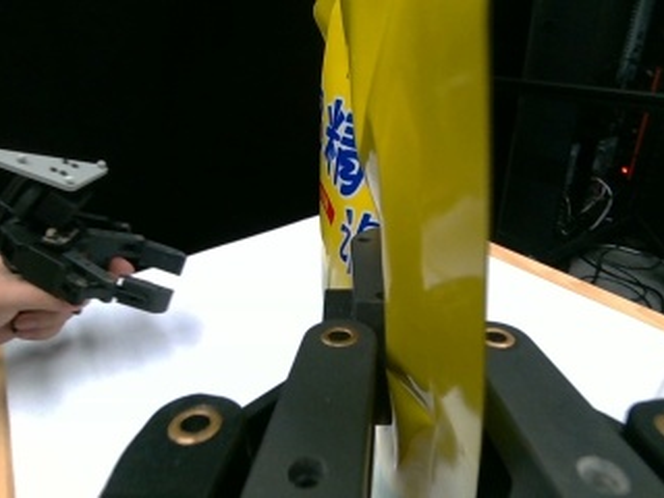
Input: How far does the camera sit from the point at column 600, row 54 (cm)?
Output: 158.4 centimetres
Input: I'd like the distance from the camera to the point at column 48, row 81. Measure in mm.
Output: 880 millimetres
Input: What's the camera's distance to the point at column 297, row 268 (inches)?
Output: 21.9 inches
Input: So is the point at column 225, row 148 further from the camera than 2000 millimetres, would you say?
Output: no
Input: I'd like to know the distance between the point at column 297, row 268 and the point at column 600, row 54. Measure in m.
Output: 1.619 metres
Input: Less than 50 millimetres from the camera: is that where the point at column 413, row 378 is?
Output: no
